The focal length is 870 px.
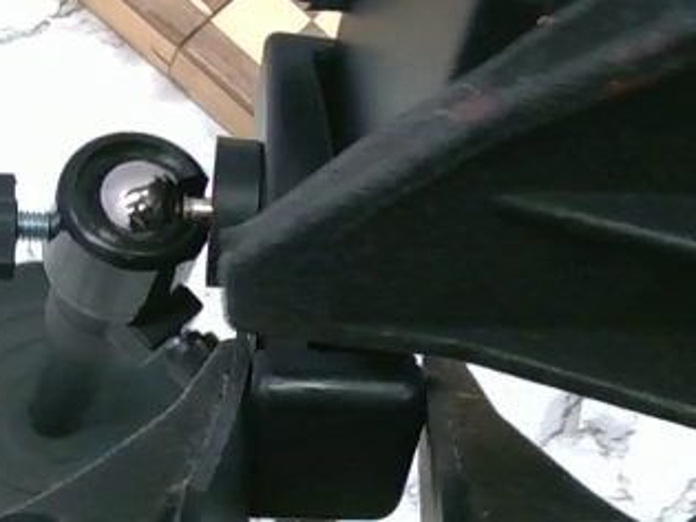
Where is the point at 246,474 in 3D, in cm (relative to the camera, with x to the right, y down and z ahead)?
(-1.3, 2.8, 11.4)

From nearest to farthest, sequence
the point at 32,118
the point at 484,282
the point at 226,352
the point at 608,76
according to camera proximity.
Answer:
the point at 608,76 < the point at 484,282 < the point at 226,352 < the point at 32,118

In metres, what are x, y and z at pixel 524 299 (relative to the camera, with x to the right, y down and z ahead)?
(0.020, 0.004, 0.097)

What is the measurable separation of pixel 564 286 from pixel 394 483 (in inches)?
1.83

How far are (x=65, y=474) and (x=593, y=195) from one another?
0.241 m

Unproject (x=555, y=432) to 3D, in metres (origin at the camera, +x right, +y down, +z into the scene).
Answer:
(0.090, 0.074, 0.373)

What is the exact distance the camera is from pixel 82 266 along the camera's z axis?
0.147 meters

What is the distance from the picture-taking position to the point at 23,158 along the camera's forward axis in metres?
0.326

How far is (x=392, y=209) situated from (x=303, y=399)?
0.035 metres

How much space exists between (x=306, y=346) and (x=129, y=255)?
42mm

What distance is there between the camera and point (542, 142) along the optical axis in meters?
0.082

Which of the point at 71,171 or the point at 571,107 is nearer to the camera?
the point at 571,107

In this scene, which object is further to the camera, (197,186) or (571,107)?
(197,186)

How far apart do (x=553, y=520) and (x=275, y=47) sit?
0.112 metres

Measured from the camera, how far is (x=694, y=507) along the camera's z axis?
15.28 inches

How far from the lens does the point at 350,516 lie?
13.1 cm

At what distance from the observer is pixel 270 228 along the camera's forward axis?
0.096 m

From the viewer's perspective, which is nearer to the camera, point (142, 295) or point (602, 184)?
point (602, 184)

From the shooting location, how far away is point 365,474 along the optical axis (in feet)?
0.408

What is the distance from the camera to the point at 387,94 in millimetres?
116

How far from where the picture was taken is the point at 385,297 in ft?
0.325

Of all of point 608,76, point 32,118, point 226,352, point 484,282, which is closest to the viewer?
point 608,76

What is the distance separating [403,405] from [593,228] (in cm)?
4.1
